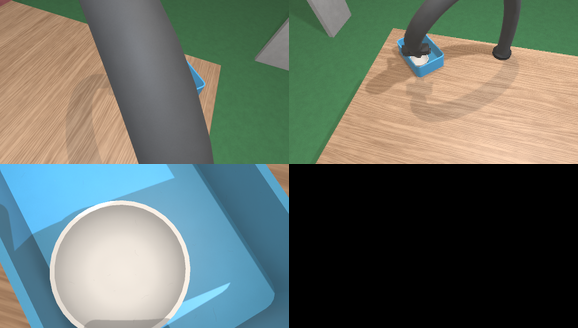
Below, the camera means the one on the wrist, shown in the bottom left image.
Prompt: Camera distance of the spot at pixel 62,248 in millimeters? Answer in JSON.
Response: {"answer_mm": 186}

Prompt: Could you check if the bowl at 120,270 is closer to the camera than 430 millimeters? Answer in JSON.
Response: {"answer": true}

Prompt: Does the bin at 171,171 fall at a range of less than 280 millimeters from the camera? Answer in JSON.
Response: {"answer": true}

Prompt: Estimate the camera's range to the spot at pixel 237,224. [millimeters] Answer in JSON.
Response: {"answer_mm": 215}

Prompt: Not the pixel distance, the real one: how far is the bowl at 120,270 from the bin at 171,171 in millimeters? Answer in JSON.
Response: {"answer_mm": 88}

